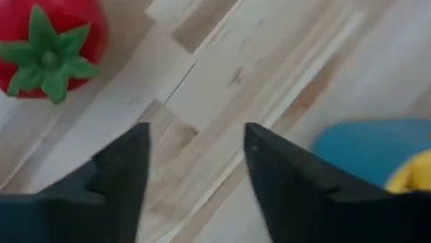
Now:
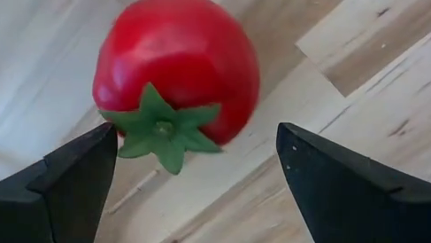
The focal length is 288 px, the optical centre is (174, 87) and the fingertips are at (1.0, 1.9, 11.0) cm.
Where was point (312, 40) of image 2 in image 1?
[157, 8]
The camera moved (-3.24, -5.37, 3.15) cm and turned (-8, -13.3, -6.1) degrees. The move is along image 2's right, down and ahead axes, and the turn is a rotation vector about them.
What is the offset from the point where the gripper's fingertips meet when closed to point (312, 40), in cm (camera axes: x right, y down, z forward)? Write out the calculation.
In image 1: (157, 8)
Lens distortion: small
Corrected for the turn = (157, 8) rotated by (8, 13.3, 6.1) degrees = (237, -37)
Shift in y = -37 − 40 = -77 px
Pixels from centre = -37 − 87 = -124 px
Depth = (focal length × move down − pixels from centre × move ahead) / shift = (288 × (-5.37) − (-124) × 3.15) / (-77) = (-1546.56 − (-390.6)) / (-77) = -1155.96 / (-77) = 15.0 cm
Right of the camera = (x − centre x) × depth / focal length = (312 − 174) × 15.0 / 288 = 7.2 cm
Down from the camera = (y − centre y) × depth / focal length = (40 − 87) × 15.0 / 288 = -2.4 cm
Offset = (right, down, depth) − fingertips = (7.2, -2.4, 15.0) − (1.0, 1.9, 11.0) = (6.2, -4.3, 4.0) cm
Would the fingertips close on that exact spot? no
